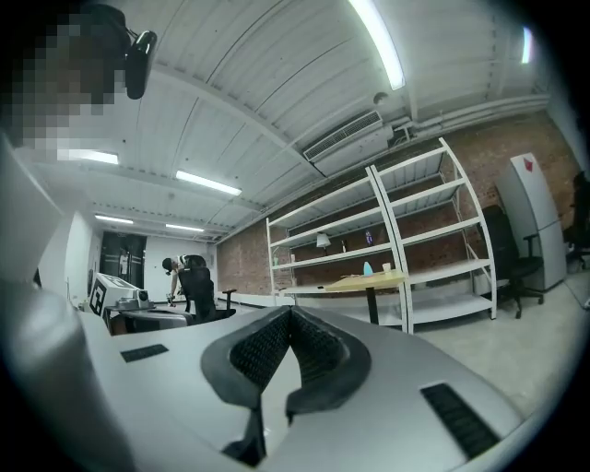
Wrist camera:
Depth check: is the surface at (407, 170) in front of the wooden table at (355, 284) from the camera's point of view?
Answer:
No
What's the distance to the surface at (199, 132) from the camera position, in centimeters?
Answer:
150.5 cm.
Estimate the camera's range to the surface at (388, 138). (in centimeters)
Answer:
Looks like 158.0 cm.
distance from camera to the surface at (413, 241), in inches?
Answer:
I'd say 44.9 in.
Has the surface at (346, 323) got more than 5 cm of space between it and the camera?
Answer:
Yes
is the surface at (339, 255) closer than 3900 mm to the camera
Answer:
Yes
